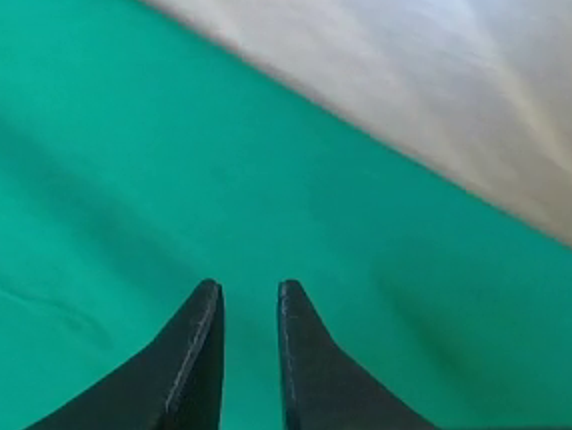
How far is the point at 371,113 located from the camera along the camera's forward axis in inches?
7.36

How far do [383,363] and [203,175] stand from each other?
0.064m

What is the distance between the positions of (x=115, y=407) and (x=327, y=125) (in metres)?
0.113

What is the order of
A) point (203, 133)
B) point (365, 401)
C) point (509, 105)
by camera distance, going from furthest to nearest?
point (203, 133) → point (509, 105) → point (365, 401)

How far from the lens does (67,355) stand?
22.2 cm

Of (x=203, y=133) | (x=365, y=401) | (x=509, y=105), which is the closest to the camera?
(x=365, y=401)

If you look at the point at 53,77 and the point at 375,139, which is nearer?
the point at 375,139

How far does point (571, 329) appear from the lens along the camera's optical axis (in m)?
0.175

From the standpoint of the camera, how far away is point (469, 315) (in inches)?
7.19

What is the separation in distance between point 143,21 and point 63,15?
24 millimetres

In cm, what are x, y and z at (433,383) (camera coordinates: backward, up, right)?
(-18.7, -4.0, 3.5)

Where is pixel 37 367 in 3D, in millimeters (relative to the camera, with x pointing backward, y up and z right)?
(-227, -44, -72)

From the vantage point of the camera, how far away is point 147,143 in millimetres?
204

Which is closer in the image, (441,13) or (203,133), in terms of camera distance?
(441,13)

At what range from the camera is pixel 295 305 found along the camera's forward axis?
13.2 centimetres

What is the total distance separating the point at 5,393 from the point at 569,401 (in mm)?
157

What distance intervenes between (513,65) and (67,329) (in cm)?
13.8

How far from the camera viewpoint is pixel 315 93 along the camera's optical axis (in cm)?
19.1

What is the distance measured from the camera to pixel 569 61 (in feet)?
0.560

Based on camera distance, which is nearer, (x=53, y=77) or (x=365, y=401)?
(x=365, y=401)

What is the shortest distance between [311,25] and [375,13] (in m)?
0.016

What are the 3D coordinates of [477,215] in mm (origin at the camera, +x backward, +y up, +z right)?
(-179, 0, 43)

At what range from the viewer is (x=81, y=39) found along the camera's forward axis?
0.208 metres
